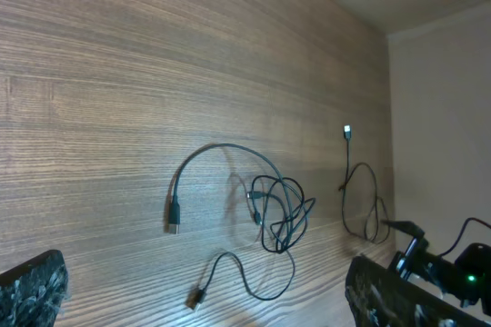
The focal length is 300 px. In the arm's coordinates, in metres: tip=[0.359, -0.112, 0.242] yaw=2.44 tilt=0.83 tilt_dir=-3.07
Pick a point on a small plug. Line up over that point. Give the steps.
Small plug: at (175, 205)
Where the gripper would land: (53, 212)
Gap right in the image: about 0.142 m
Gap up in the image: about 0.004 m
Image right, in the arm's axes = (cos(yaw), sin(yaw)) = (cos(2.44), sin(2.44)) = (-0.764, 0.645)
Image up, in the arm's axes = (-sin(yaw), cos(yaw)) = (-0.645, -0.764)
Move = gap right * image right + gap up * image up = 0.142 * (-0.764, 0.645) + 0.004 * (-0.645, -0.764) = (-0.111, 0.089) m
Target = tip + move = (0.359, -0.112) + (-0.111, 0.089) = (0.248, -0.023) m
Distance to move = sqrt((-0.111)^2 + 0.089^2) = 0.142 m
Lined up to begin with (within 0.02 m)? 0.142 >= 0.02, so no
